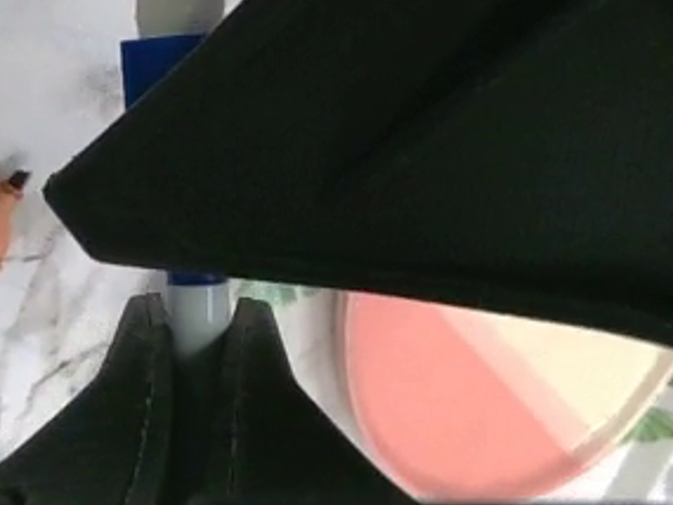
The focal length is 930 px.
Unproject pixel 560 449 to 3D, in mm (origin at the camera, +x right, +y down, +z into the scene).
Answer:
(96, 85, 419)

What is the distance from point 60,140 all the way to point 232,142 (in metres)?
0.16

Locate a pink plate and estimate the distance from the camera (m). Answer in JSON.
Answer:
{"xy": [501, 395], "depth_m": 0.385}

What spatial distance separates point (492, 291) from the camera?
10.7cm

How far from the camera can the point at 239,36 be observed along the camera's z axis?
0.10 m

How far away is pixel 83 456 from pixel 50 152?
0.19 meters

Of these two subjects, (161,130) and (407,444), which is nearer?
(161,130)

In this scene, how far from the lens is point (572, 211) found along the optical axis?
0.10 meters

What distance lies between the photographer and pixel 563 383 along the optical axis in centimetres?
40.6

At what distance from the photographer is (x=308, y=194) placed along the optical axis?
0.360 ft

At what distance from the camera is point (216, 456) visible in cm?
8.7

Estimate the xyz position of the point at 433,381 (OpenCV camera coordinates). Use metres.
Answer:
(0.036, 0.048, 0.359)

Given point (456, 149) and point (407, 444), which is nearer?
point (456, 149)

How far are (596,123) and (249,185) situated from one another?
40 mm

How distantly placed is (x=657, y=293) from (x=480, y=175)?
23mm

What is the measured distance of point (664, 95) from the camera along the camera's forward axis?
0.10m

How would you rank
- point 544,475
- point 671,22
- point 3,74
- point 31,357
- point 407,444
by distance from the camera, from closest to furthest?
point 671,22
point 3,74
point 31,357
point 407,444
point 544,475

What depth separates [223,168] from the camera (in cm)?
11.1
